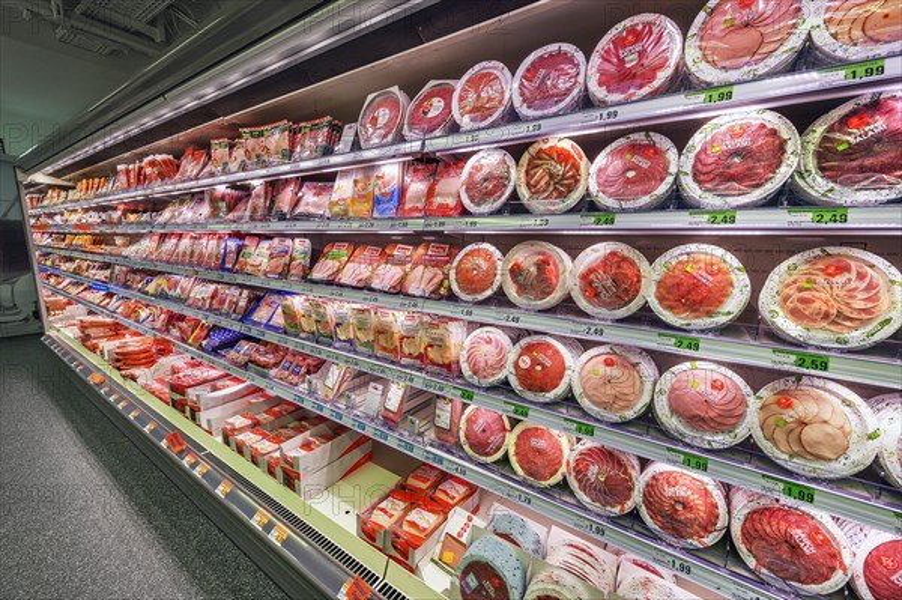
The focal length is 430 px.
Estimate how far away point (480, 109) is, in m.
1.020
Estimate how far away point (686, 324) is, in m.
0.802
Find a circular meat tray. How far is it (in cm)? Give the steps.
Pixel: (815, 427)
Endpoints: (753, 406), (877, 448)
Apparent span = sqrt((877 - 753)^2 + (448 - 406)^2) = 131 px
Physical span ≈ 22.0 cm
Depth = focal length * physical span / apparent span = 430 * 22.0 / 131 = 72.2 cm
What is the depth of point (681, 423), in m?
0.824
